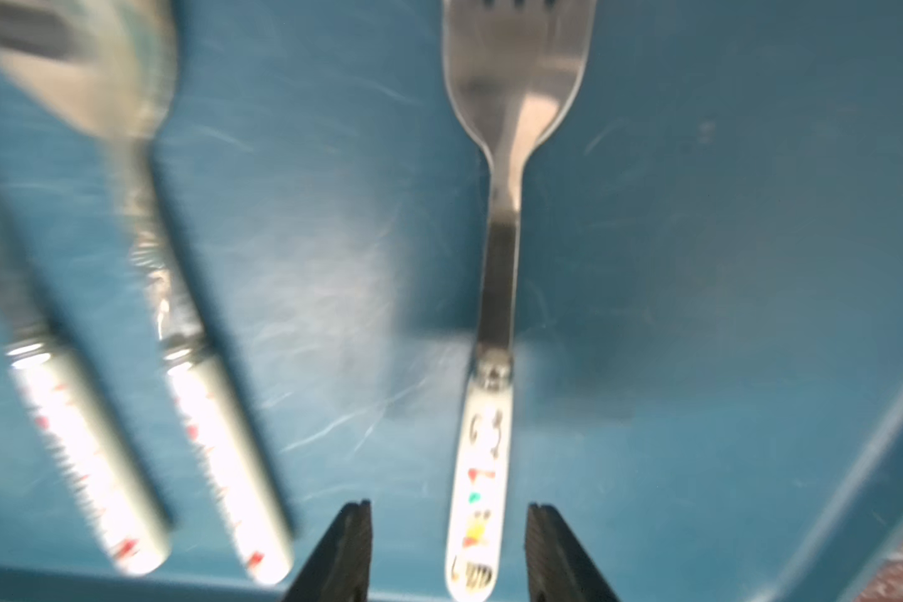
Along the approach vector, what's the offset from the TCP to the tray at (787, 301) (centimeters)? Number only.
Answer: 1.7
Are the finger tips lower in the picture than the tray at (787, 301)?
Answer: yes
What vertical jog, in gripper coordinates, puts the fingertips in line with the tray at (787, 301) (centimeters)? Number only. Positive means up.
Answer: 4.5
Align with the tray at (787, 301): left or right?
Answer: right
